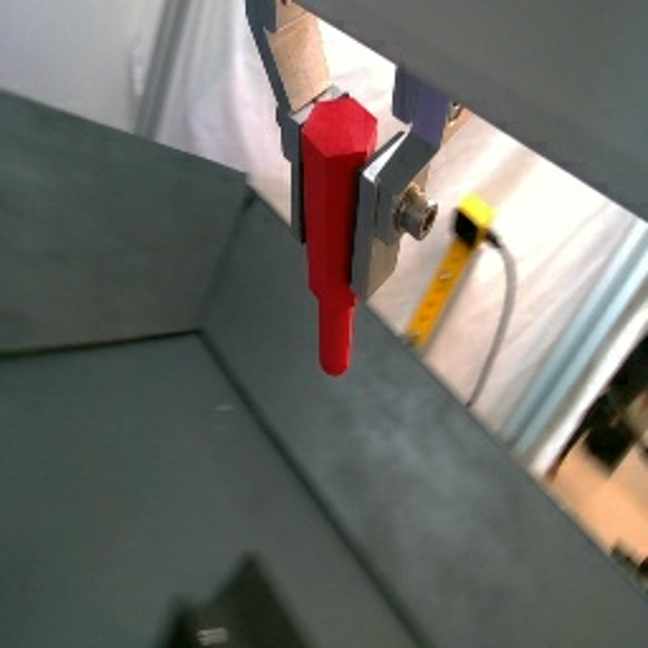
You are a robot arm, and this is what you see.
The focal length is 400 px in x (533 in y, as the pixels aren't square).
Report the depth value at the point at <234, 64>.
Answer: ~0.787 meters
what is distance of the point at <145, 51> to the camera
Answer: ~0.924 meters
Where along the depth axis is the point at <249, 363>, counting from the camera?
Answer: ~0.575 meters
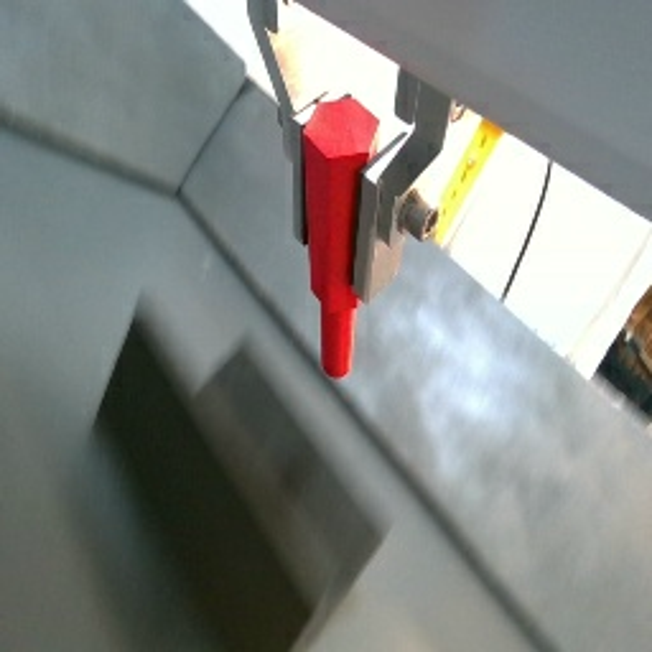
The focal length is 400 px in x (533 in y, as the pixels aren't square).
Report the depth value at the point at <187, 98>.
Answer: ~0.508 meters
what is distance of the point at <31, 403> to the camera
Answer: ~0.171 meters
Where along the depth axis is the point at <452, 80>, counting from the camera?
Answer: ~0.071 meters
